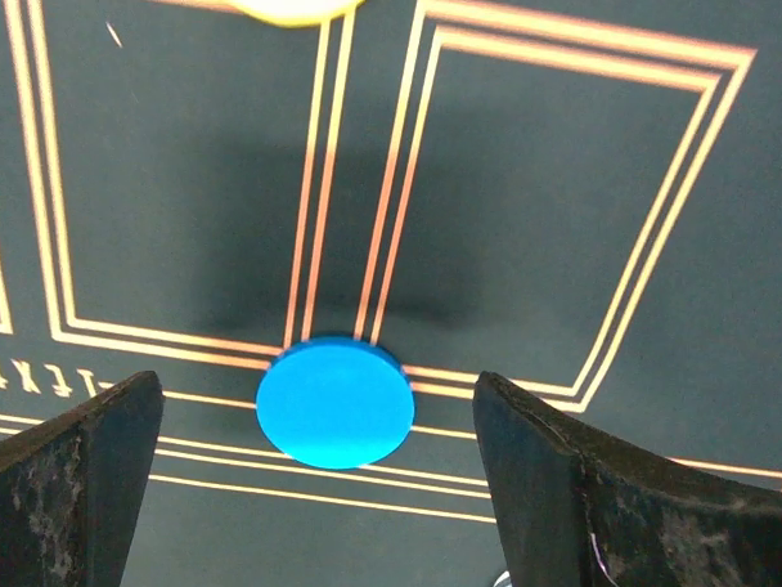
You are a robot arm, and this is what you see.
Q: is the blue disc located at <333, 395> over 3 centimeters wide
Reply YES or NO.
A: YES
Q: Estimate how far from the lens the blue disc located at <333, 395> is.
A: ~0.175 meters
